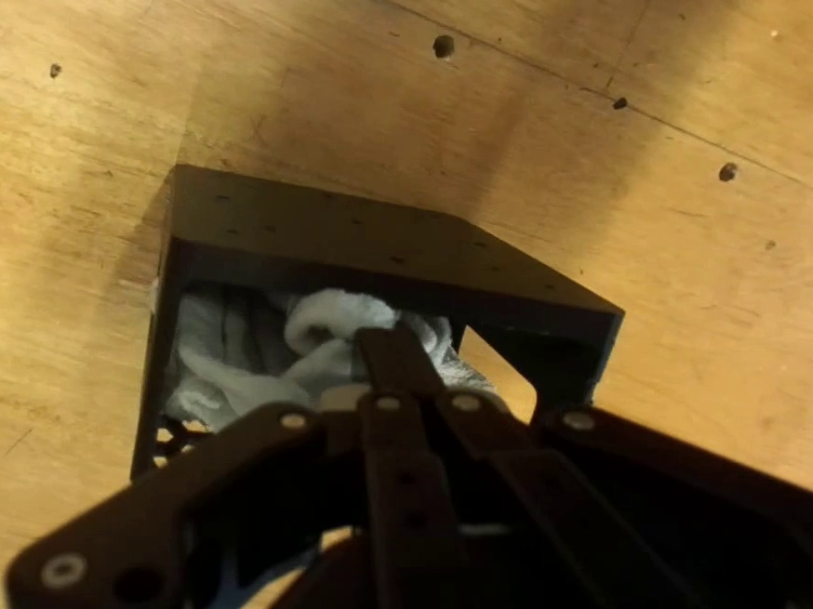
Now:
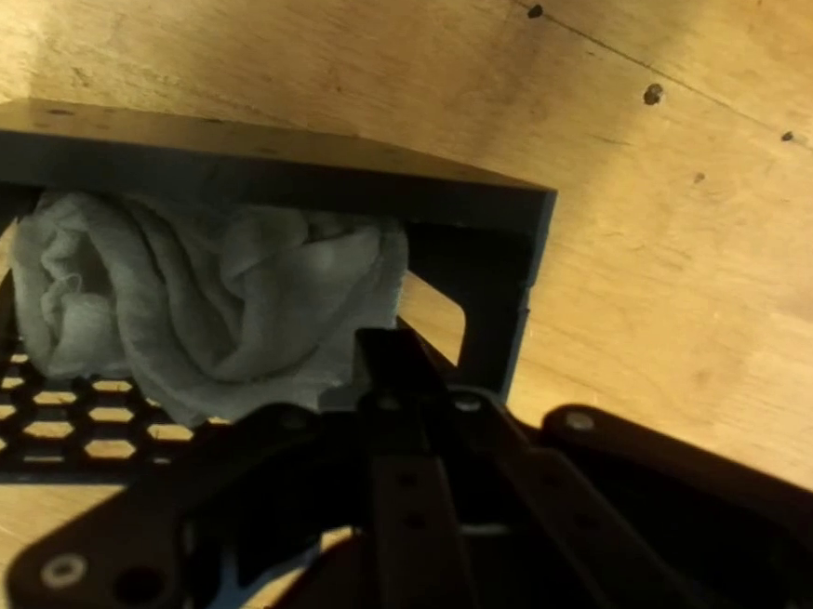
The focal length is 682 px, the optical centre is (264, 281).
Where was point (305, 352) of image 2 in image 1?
hidden
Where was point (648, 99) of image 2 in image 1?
[723, 176]
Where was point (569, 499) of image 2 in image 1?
on the gripper
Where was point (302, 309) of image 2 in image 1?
hidden
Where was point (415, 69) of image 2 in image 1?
[510, 154]
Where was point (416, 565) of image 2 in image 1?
on the gripper
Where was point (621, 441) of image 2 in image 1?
on the gripper
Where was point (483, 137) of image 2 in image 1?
[568, 211]
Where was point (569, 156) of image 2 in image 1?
[647, 227]
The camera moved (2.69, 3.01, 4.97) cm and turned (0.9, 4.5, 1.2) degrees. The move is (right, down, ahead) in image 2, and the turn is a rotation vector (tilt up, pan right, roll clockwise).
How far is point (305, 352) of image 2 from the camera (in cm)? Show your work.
In image 1: hidden, so can't triangulate
Depth ~ 19.4 cm
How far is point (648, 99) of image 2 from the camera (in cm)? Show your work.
In image 1: (723, 176)
Lens distortion: small
Corrected for the turn = (723, 176) rotated by (-0.9, -4.5, -1.2) degrees = (646, 183)
Parallax in y = 183 - 99 = 84 px
Pixels from centre = 183 - 281 = -98 px
Depth = (focal length * move down - pixels from centre * move ahead) / parallax = (682 * 3.01 - (-98) * 4.97) / 84 = (2052.82 - (-487.06)) / 84 = 2539.88 / 84 = 30.2 cm
